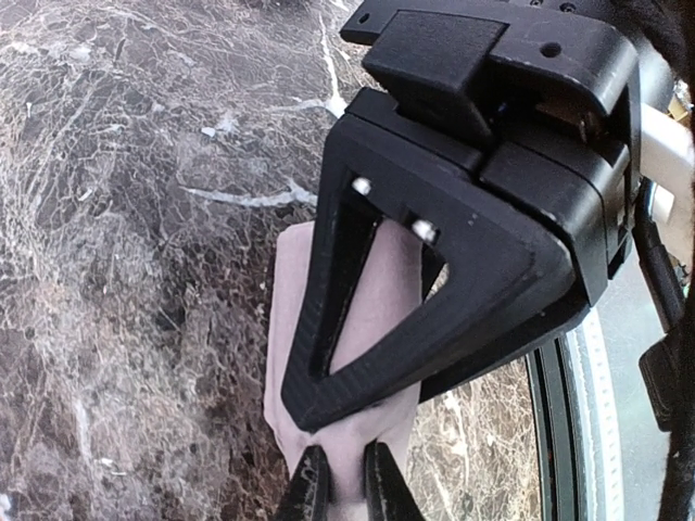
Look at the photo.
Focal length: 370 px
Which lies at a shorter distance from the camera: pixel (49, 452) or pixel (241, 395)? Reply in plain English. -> Should be pixel (49, 452).
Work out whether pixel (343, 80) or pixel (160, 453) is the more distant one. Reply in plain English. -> I'd go with pixel (343, 80).
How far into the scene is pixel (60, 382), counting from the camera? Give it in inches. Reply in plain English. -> About 3 in.
